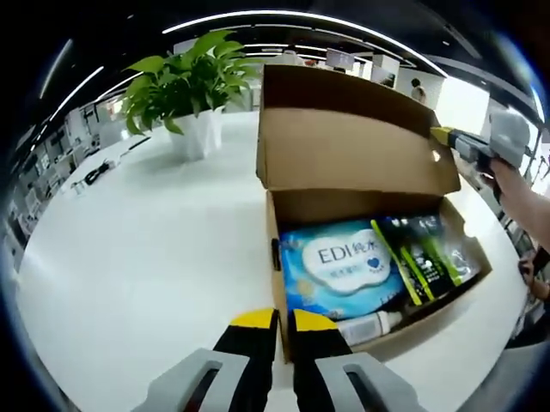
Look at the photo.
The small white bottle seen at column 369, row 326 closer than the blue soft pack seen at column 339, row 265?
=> yes
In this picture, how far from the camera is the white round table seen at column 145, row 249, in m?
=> 0.222 m
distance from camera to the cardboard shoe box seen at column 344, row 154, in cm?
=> 20.2 cm
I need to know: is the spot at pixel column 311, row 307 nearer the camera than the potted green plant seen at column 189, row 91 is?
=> yes
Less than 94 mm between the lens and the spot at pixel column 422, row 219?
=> no
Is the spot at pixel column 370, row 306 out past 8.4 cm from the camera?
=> yes
